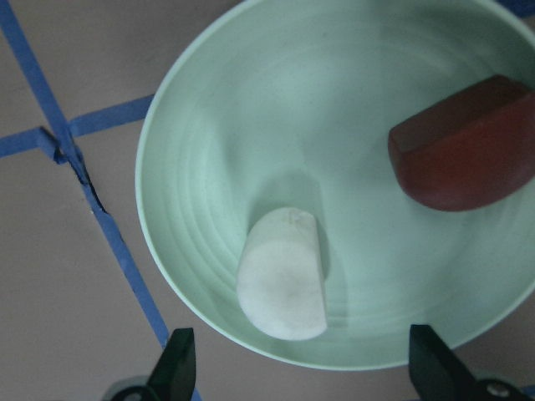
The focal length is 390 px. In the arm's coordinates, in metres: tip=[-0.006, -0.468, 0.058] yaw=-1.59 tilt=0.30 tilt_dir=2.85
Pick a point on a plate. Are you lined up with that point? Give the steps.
Plate: at (252, 100)
Spot straight below the gripper: (300, 303)
Error right in the picture: about -0.023 m
Error up in the picture: about 0.090 m
Picture right, in the arm's axes = (cos(yaw), sin(yaw)) = (cos(-1.59), sin(-1.59)) = (-0.019, -1.000)
Picture up, in the arm's axes = (-sin(yaw), cos(yaw)) = (1.000, -0.019)
Move = error right * picture right + error up * picture up = -0.023 * (-0.019, -1.000) + 0.090 * (1.000, -0.019) = (0.090, 0.021) m
Target = tip + move = (-0.006, -0.468) + (0.090, 0.021) = (0.084, -0.447) m
Distance to move = sqrt(0.090^2 + 0.021^2) = 0.092 m
Lined up (within 0.02 m)? 0.092 >= 0.02, so no
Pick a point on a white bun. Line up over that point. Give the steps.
White bun: at (282, 274)
Spot straight below the gripper: (300, 303)
Error right in the picture: about -0.008 m
Error up in the picture: about 0.016 m
Picture right, in the arm's axes = (cos(yaw), sin(yaw)) = (cos(-1.59), sin(-1.59)) = (-0.019, -1.000)
Picture up, in the arm's axes = (-sin(yaw), cos(yaw)) = (1.000, -0.019)
Move = error right * picture right + error up * picture up = -0.008 * (-0.019, -1.000) + 0.016 * (1.000, -0.019) = (0.016, 0.008) m
Target = tip + move = (-0.006, -0.468) + (0.016, 0.008) = (0.010, -0.460) m
Distance to move = sqrt(0.016^2 + 0.008^2) = 0.018 m
Lined up before the move (within 0.02 m)? 0.018 < 0.02, so yes
